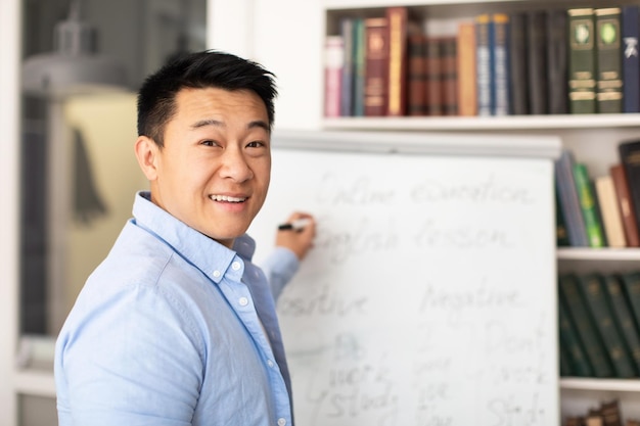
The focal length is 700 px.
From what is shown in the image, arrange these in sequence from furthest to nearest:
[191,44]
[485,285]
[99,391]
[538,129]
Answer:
[191,44] > [538,129] > [485,285] > [99,391]

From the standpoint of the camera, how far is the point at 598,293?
213cm

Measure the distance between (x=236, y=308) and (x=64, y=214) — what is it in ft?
12.4

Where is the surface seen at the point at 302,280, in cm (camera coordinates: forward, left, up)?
(200, 5, -19)

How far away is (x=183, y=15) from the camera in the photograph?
14.6ft

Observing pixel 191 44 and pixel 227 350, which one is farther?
pixel 191 44

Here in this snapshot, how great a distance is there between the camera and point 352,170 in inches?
79.3

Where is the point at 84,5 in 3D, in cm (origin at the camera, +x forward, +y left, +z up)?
(451, 152, 134)

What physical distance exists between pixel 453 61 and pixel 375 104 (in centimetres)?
28

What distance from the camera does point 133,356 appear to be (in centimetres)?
103

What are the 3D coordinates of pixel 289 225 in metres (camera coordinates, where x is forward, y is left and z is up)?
(1.96, 0.08, -0.03)

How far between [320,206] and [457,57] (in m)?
0.66

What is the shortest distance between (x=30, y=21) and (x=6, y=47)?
0.73 meters

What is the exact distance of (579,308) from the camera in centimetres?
215

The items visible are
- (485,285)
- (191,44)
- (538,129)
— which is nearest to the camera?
(485,285)

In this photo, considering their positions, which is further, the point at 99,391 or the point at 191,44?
the point at 191,44

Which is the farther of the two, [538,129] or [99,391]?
[538,129]

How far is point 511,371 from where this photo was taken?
190 centimetres

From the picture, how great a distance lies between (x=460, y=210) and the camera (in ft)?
6.49

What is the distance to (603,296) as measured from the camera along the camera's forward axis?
7.02 ft

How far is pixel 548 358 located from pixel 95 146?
376 centimetres

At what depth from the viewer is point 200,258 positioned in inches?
49.3

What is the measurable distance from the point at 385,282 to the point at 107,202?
326 cm
